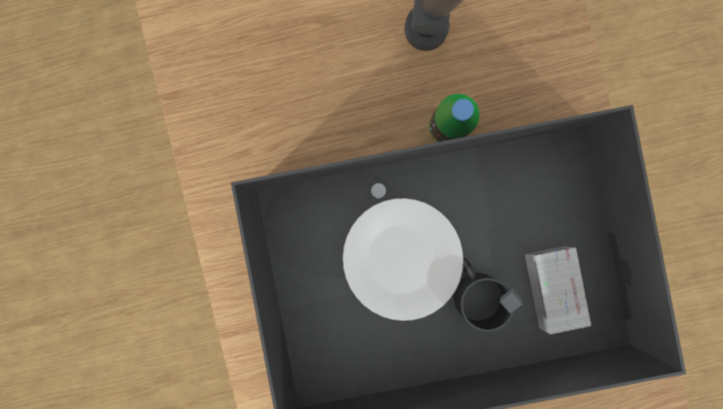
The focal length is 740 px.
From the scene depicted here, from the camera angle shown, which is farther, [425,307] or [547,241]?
[547,241]

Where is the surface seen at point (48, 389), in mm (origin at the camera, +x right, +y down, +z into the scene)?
(-916, 542, 2167)

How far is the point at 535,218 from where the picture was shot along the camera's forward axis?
1.299 metres

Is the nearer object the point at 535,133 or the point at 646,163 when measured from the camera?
the point at 535,133

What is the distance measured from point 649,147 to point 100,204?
5.280 ft

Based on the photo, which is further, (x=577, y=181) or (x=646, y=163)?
(x=646, y=163)

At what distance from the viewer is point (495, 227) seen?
51.18 inches

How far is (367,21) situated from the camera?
1.310 meters

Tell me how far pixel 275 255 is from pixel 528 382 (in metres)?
0.475

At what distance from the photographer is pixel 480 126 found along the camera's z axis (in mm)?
1305

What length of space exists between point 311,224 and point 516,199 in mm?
362

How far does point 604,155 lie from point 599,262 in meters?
0.194

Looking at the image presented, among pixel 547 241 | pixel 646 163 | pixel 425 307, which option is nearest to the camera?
pixel 425 307

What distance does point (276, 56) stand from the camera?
1311mm

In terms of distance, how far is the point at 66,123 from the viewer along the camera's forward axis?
7.137 feet

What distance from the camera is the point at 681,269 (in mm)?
2148

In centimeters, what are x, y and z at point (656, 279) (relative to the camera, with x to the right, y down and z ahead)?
(44.2, 11.3, 110.9)

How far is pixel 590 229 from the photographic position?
1.298 metres

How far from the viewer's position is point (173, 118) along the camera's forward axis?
1312mm

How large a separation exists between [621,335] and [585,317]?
110 mm

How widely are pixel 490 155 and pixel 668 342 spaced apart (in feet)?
1.379

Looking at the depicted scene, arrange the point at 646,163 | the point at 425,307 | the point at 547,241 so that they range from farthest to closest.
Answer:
the point at 646,163 → the point at 547,241 → the point at 425,307

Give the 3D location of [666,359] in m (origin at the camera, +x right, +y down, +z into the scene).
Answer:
(0.466, 0.237, 1.134)
